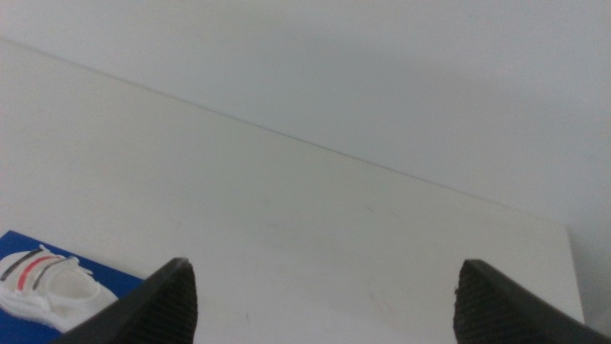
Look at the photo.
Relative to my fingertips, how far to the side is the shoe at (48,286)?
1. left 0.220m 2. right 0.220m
1.
